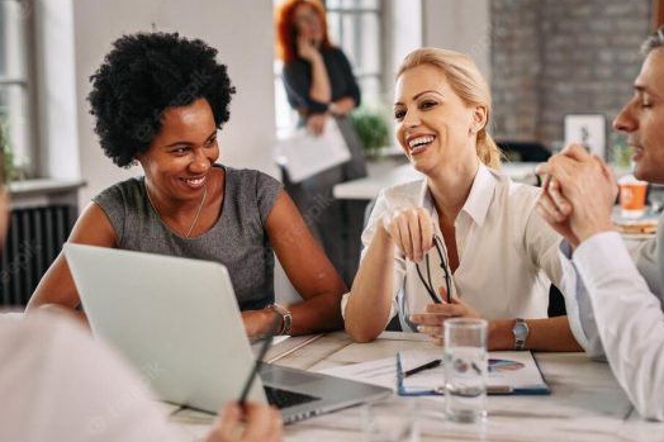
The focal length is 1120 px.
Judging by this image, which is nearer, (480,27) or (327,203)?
(327,203)

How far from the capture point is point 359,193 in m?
4.61

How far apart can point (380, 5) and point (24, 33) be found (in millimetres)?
2780

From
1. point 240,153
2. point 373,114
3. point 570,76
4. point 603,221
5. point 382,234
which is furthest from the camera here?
point 570,76

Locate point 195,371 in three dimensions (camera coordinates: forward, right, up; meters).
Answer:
(1.53, -0.19, -0.21)

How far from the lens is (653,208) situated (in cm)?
391

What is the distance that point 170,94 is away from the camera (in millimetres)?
2291

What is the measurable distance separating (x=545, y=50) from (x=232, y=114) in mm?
3506

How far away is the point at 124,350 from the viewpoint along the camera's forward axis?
1650 millimetres

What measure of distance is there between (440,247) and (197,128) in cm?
55

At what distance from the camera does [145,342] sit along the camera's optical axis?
1.59 m

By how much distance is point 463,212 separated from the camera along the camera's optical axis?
7.57 ft

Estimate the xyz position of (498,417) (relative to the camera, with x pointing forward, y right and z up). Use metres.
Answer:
(1.53, 0.23, -0.27)

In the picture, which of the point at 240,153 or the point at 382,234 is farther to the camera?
the point at 240,153

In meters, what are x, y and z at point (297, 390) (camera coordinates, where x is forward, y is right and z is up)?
(1.63, -0.05, -0.25)

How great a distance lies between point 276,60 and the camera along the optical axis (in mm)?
5771

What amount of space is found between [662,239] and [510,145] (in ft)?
13.1

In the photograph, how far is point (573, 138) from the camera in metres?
4.85

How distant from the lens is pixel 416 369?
1765mm

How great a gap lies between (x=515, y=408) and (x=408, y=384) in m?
0.18

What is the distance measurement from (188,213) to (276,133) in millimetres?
3300

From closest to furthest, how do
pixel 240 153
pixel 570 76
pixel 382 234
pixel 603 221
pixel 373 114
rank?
pixel 603 221 < pixel 382 234 < pixel 240 153 < pixel 373 114 < pixel 570 76

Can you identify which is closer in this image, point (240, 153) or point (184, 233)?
point (184, 233)
